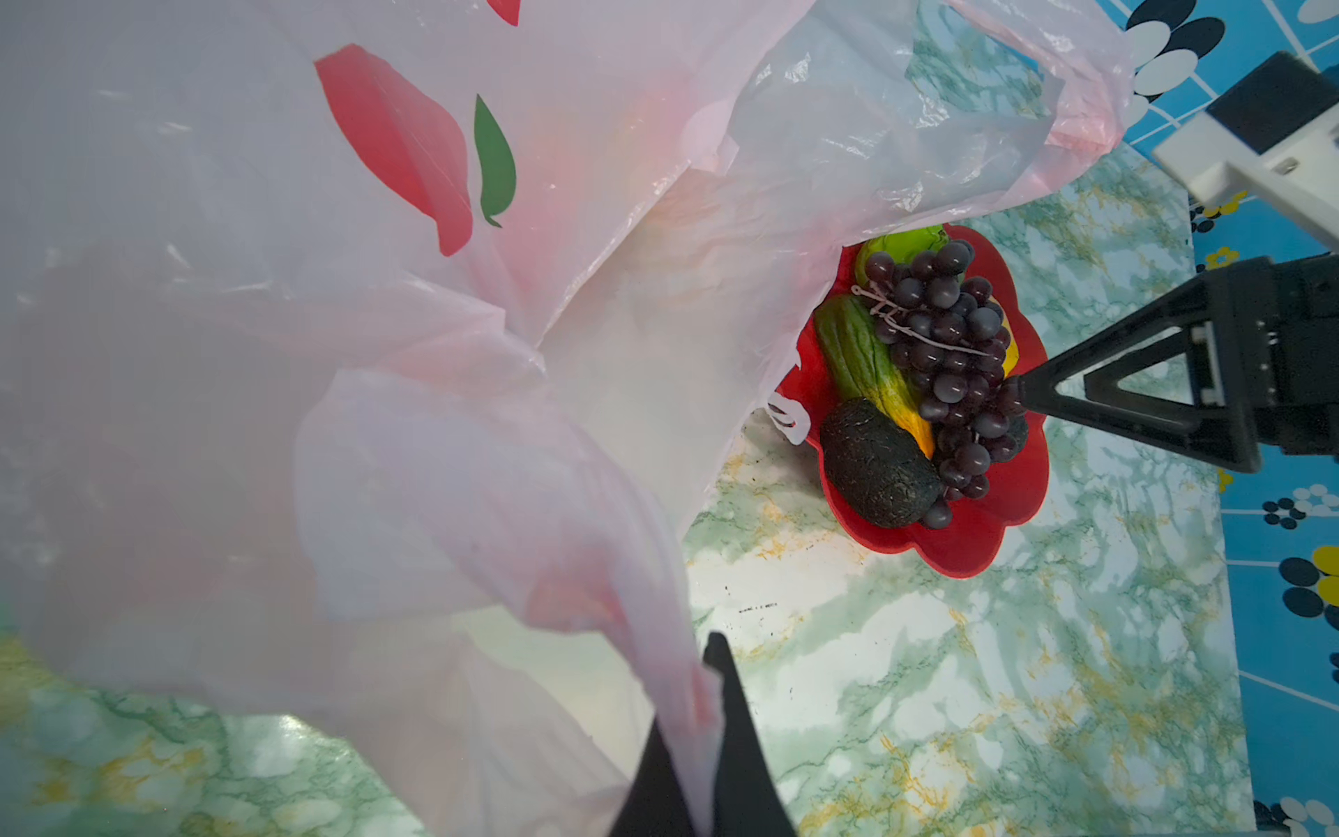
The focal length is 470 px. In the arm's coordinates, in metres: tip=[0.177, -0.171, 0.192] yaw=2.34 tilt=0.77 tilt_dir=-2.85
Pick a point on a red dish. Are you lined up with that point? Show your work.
Red dish: pixel (959, 550)
Where the gripper would land if it went straight down: (557, 553)
Gap right in the image ≈ 0.253 m
Gap up in the image ≈ -0.007 m
Image right, in the arm's axes = (cos(yaw), sin(yaw)) = (cos(2.34), sin(2.34)) = (-0.696, 0.718)
Image up, in the arm's axes = (-sin(yaw), cos(yaw)) = (-0.718, -0.696)
Move = gap right · image right + gap up · image up = 0.253 · (-0.696, 0.718) + (-0.007) · (-0.718, -0.696) = (-0.171, 0.187) m
Target = tip + move = (0.177, -0.171) + (-0.171, 0.187) = (0.006, 0.016) m
Length of the move = √((-0.171)² + 0.187²) = 0.253 m
Lined up (within 0.02 m)? 0.253 ≥ 0.02, so no
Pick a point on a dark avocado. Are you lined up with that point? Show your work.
Dark avocado: pixel (876, 466)
Where the gripper would land if it went straight down: (557, 553)
Gap right in the image ≈ 0.172 m
Gap up in the image ≈ 0.044 m
Image right, in the arm's axes = (cos(yaw), sin(yaw)) = (cos(2.34), sin(2.34)) = (-0.696, 0.718)
Image up, in the arm's axes = (-sin(yaw), cos(yaw)) = (-0.718, -0.696)
Move = gap right · image right + gap up · image up = 0.172 · (-0.696, 0.718) + 0.044 · (-0.718, -0.696) = (-0.151, 0.093) m
Target = tip + move = (0.177, -0.171) + (-0.151, 0.093) = (0.026, -0.078) m
Length of the move = √((-0.151)² + 0.093²) = 0.177 m
Lined up (within 0.02 m)? 0.177 ≥ 0.02, so no
